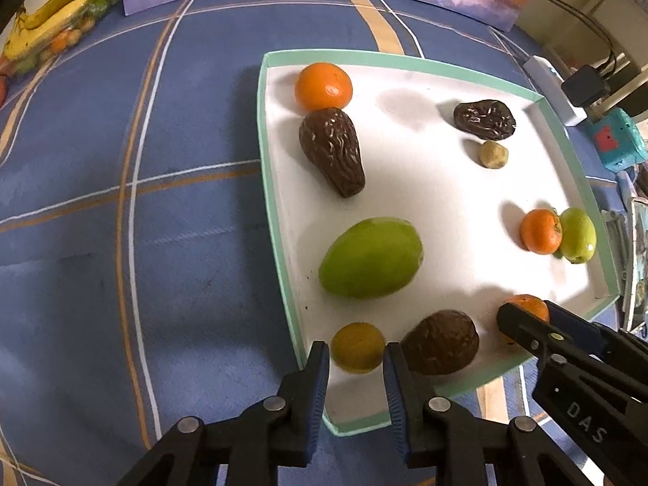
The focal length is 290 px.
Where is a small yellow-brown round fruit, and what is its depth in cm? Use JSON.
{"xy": [358, 346], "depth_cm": 12.1}
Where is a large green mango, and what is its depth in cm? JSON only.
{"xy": [372, 257], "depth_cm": 12.6}
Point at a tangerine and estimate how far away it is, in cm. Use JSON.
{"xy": [322, 86], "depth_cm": 14.5}
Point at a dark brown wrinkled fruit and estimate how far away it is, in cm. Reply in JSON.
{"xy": [441, 342], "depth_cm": 13.4}
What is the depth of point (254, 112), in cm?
16.2
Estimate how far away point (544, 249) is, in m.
0.175
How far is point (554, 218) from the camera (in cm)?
16.9
